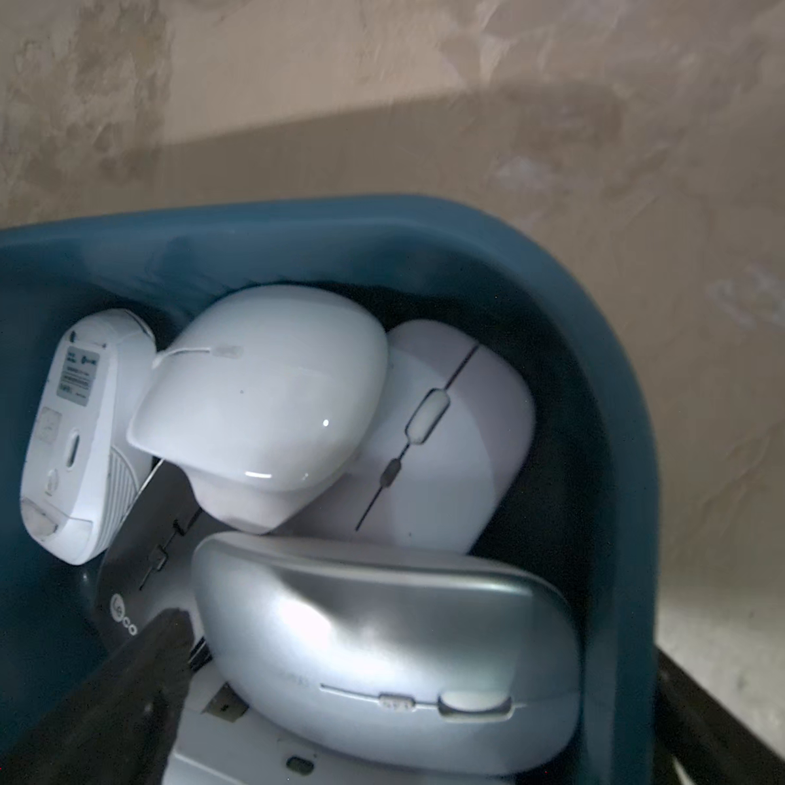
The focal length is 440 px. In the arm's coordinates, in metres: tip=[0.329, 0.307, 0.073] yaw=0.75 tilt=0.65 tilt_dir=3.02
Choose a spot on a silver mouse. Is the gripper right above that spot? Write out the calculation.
Silver mouse: pixel (392, 646)
Spot straight below the gripper: (390, 640)
Gap right in the image: about 0.001 m
Gap up in the image: about -0.001 m
Image right, in the arm's axes = (cos(yaw), sin(yaw)) = (cos(0.75), sin(0.75)) = (0.732, 0.682)
Image up, in the arm's axes = (-sin(yaw), cos(yaw)) = (-0.682, 0.732)
Move = gap right * image right + gap up * image up = 0.001 * (0.732, 0.682) + (-0.001) * (-0.682, 0.732) = (0.001, 0.000) m
New position = tip + move = (0.329, 0.307) + (0.001, 0.000) = (0.330, 0.307) m
Length of the move = sqrt(0.001^2 + 0.000^2) = 0.001 m
Lined up (within 0.02 m)? 0.001 < 0.02, so yes
